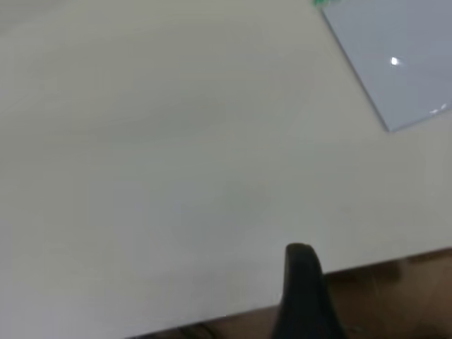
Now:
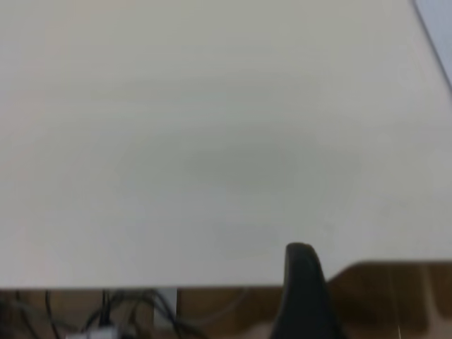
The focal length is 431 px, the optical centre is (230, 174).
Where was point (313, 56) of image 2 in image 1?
[253, 96]
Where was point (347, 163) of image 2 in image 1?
[298, 191]
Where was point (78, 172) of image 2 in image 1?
[66, 245]
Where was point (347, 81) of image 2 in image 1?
[286, 115]
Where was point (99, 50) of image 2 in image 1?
[58, 124]
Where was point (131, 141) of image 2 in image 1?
[106, 207]
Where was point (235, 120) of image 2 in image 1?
[195, 169]
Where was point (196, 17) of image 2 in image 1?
[141, 75]
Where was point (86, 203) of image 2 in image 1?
[79, 272]
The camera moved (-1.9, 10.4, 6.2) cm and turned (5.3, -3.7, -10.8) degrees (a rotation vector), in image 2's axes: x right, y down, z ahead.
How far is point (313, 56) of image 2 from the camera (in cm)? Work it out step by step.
In image 1: (253, 96)
Lens distortion: small
With the camera's turn undone = (253, 96) rotated by (-5.3, 3.7, 10.8) degrees = (291, 144)
Disparity in y = 144 - 56 = 88 px
Pixels from centre = 144 - 174 = -30 px
Depth = (focal length * move down - pixels from centre * move ahead) / disparity = (431 * 10.4 - (-30) * 6.2) / 88 = (4482.4 - (-186)) / 88 = 4668.4 / 88 = 53.0 cm
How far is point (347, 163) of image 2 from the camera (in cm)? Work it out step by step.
In image 1: (298, 191)
Lens distortion: small
With the camera's turn undone = (298, 191) rotated by (-5.3, 3.7, 10.8) degrees = (319, 247)
Disparity in y = 247 - 163 = 84 px
Pixels from centre = 247 - 174 = 73 px
Depth = (focal length * move down - pixels from centre * move ahead) / disparity = (431 * 10.4 - 73 * 6.2) / 84 = (4482.4 - 452.6) / 84 = 4029.8 / 84 = 48.0 cm
